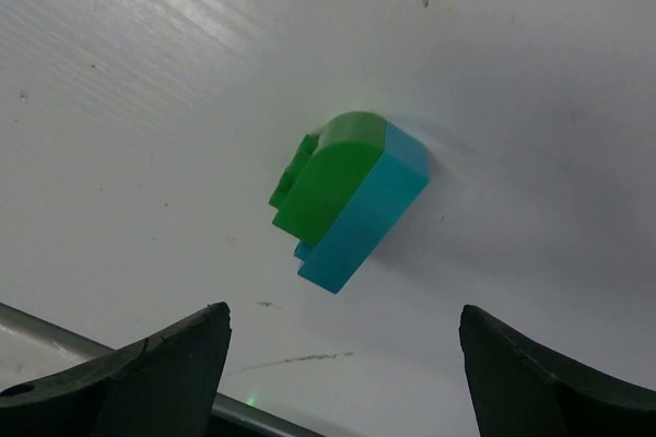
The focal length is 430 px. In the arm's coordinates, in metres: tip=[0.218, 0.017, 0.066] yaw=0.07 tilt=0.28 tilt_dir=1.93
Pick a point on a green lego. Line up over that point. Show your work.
Green lego: pixel (331, 163)
Going straight down, the gripper lands at: (350, 269)
Gap right in the picture: about -0.005 m
Gap up in the picture: about 0.043 m
Picture right, in the arm's axes = (cos(yaw), sin(yaw)) = (cos(0.07), sin(0.07)) = (0.998, 0.070)
Picture up, in the arm's axes = (-sin(yaw), cos(yaw)) = (-0.070, 0.998)
Move = gap right * picture right + gap up * picture up = -0.005 * (0.998, 0.070) + 0.043 * (-0.070, 0.998) = (-0.008, 0.043) m
Target = tip + move = (0.218, 0.017) + (-0.008, 0.043) = (0.210, 0.060) m
Distance to move = sqrt((-0.008)^2 + 0.043^2) = 0.044 m
Lined up to begin with (within 0.02 m)? 0.044 >= 0.02, so no
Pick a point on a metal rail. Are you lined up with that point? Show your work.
Metal rail: pixel (15, 321)
Going straight down, the gripper lands at: (350, 269)
Gap right in the picture: about -0.204 m
Gap up in the picture: about -0.073 m
Picture right, in the arm's axes = (cos(yaw), sin(yaw)) = (cos(0.07), sin(0.07)) = (0.998, 0.070)
Picture up, in the arm's axes = (-sin(yaw), cos(yaw)) = (-0.070, 0.998)
Move = gap right * picture right + gap up * picture up = -0.204 * (0.998, 0.070) + (-0.073) * (-0.070, 0.998) = (-0.198, -0.087) m
Target = tip + move = (0.218, 0.017) + (-0.198, -0.087) = (0.020, -0.070) m
Distance to move = sqrt((-0.198)^2 + (-0.087)^2) = 0.216 m
Lined up (within 0.02 m)? 0.216 >= 0.02, so no
